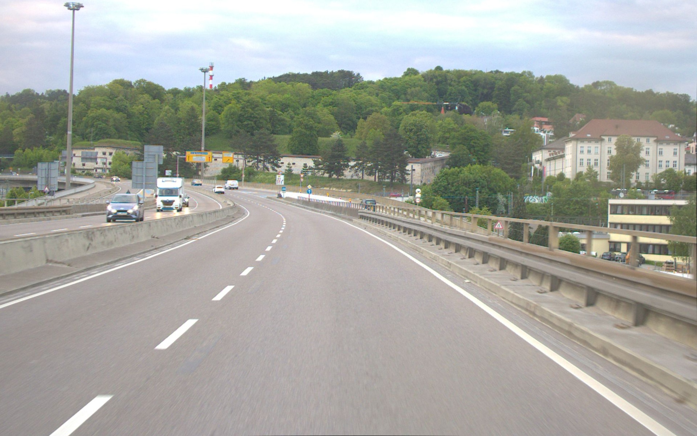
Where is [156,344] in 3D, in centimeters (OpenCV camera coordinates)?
(-196, 134, 1289)

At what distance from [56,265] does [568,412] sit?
1754 cm

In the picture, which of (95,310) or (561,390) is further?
(95,310)

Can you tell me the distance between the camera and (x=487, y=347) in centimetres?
1281

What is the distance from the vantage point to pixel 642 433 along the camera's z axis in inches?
316

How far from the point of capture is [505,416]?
869 centimetres

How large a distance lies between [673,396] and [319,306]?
27.2ft

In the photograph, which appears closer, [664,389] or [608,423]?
[608,423]

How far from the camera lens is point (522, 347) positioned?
12.6 meters

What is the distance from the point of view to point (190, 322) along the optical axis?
15.0 m

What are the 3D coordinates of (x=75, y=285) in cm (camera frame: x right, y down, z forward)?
(-462, 122, 2121)

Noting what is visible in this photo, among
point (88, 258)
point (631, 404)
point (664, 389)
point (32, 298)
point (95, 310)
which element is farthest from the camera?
point (88, 258)

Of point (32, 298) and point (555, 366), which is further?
point (32, 298)

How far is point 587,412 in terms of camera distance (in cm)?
876

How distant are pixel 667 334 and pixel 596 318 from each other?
5.42ft

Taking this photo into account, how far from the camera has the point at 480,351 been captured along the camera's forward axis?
1236 cm

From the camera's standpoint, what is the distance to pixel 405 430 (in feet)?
26.7

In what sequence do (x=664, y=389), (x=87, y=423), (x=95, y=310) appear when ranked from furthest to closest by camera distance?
(x=95, y=310) → (x=664, y=389) → (x=87, y=423)

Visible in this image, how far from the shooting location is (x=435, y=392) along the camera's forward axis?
9761mm

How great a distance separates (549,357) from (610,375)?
1.24 metres

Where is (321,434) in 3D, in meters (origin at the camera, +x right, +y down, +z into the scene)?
(-0.16, 1.41, 8.02)

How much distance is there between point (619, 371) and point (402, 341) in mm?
2821

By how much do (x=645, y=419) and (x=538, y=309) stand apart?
25.0ft
